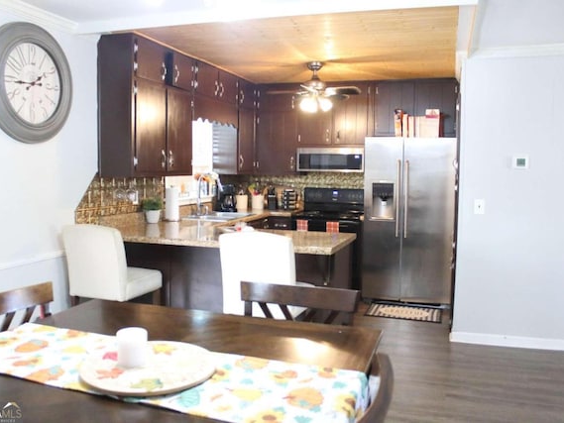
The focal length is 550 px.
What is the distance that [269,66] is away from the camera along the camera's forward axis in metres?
5.17

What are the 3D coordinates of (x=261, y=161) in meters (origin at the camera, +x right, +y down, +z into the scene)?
(-0.24, -0.58, 6.39)

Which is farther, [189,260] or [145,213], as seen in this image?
[145,213]

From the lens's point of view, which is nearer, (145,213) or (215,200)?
(145,213)

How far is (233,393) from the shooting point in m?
1.41

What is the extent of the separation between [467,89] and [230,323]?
9.88 feet

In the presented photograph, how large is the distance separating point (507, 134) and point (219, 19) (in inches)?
90.2

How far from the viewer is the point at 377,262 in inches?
220

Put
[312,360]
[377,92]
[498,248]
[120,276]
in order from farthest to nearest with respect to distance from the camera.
[377,92] > [498,248] > [120,276] > [312,360]

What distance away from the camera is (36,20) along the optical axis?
3.46m

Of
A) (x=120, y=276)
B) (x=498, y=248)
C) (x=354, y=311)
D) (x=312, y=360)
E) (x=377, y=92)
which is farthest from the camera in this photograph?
(x=377, y=92)

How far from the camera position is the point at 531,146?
13.5 ft

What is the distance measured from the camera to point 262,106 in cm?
631

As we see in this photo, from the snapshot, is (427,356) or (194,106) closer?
(427,356)

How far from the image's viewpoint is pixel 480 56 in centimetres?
416

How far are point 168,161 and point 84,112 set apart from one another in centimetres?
77

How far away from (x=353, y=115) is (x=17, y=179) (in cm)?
369

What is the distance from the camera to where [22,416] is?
128cm

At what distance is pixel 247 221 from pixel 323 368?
150 inches

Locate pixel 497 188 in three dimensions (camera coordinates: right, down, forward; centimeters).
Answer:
(164, -17, 420)

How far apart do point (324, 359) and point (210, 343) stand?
1.26ft

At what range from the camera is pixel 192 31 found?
151 inches

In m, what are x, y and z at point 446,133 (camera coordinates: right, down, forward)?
(1.72, -0.82, 5.78)
